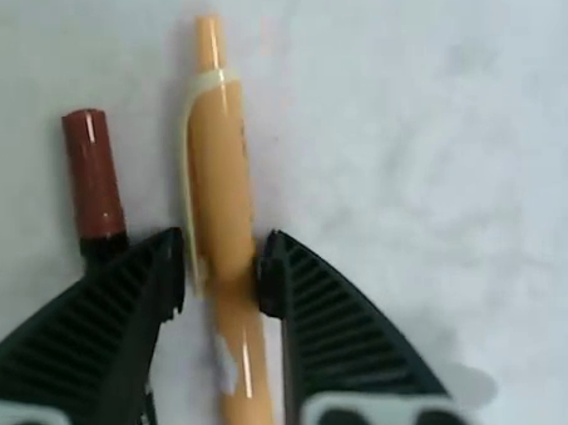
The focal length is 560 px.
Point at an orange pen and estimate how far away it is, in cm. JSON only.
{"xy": [221, 218], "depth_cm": 13.2}
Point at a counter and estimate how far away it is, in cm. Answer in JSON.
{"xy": [426, 43], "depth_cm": 13.1}
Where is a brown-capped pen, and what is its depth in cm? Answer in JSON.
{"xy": [90, 176], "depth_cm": 12.6}
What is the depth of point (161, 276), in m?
0.118
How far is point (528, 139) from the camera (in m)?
0.138
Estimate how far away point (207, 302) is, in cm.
14.0
